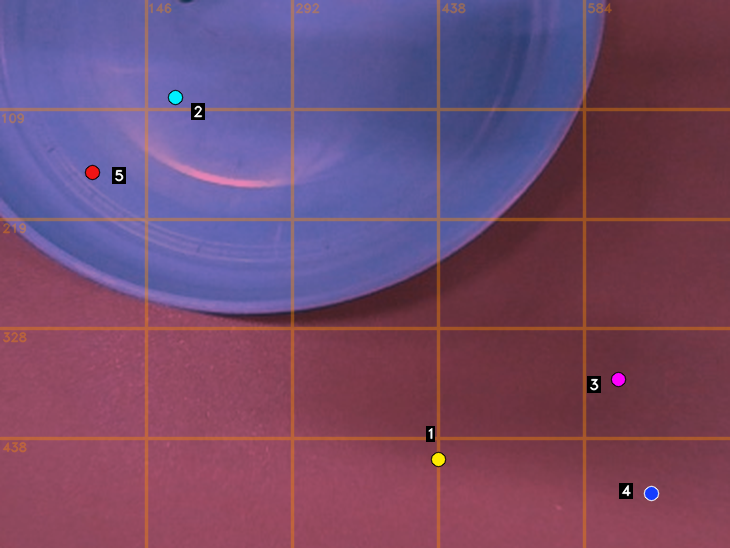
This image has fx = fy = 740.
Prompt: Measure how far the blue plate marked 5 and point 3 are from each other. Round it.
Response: 16 centimetres

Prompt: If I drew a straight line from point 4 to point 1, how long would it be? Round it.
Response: 6 centimetres

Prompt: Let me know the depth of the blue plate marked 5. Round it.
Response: 21 centimetres

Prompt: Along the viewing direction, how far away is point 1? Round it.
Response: 21 centimetres

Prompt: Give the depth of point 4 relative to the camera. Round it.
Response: 21 centimetres

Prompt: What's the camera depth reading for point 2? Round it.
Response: 22 centimetres

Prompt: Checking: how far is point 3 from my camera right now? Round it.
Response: 21 centimetres

